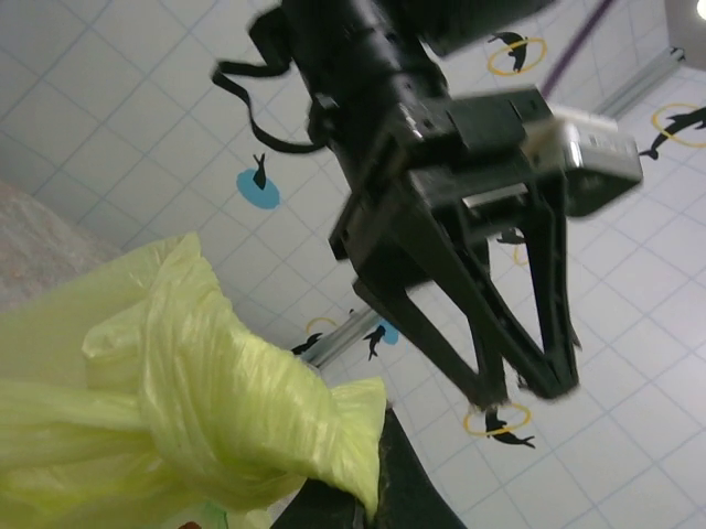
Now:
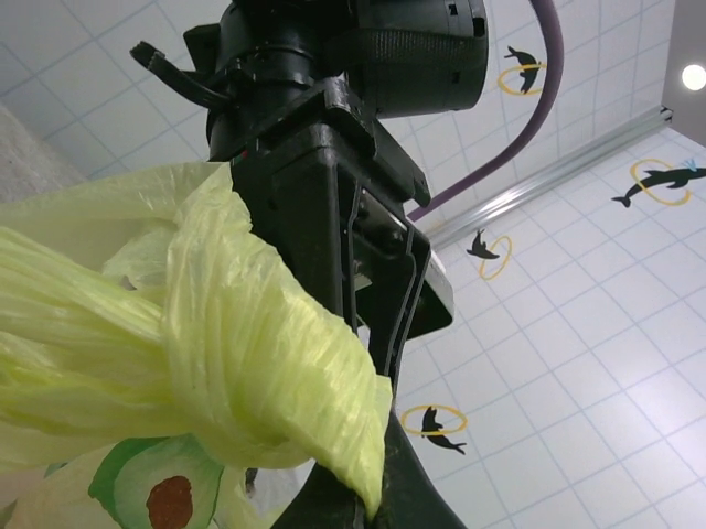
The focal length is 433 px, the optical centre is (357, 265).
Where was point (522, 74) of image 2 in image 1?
[511, 53]
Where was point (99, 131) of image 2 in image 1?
[123, 204]
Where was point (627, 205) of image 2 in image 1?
[655, 157]
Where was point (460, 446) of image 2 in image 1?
[528, 440]
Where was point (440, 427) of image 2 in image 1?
[504, 424]
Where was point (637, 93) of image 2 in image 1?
[639, 41]
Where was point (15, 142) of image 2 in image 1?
[52, 231]
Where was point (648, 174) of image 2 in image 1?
[671, 121]
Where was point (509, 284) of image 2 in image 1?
hidden
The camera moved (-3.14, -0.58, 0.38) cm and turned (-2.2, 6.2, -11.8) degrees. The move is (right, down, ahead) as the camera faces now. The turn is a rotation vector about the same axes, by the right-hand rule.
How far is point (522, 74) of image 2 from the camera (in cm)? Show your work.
Match in image 1: (511, 53)
Lens distortion: small
Corrected for the turn = (511, 53) rotated by (2.2, -6.2, 11.8) degrees = (503, 71)
Parallax in x = 503 - 522 = -19 px
Pixels from centre = 503 - 357 = 146 px
Depth = (focal length * move right - pixels from centre * move ahead) / parallax = (433 * (-3.14) - 146 * 0.38) / (-19) = (-1359.62 - 55.48) / (-19) = -1415.1 / (-19) = 74.5 cm
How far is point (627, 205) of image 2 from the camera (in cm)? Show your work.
Match in image 1: (655, 157)
Lens distortion: small
Corrected for the turn = (655, 157) rotated by (2.2, -6.2, 11.8) degrees = (609, 202)
Parallax in x = 609 - 627 = -18 px
Pixels from centre = 609 - 357 = 252 px
Depth = (focal length * move right - pixels from centre * move ahead) / parallax = (433 * (-3.14) - 252 * 0.38) / (-18) = (-1359.62 - 95.76) / (-18) = -1455.38 / (-18) = 80.9 cm
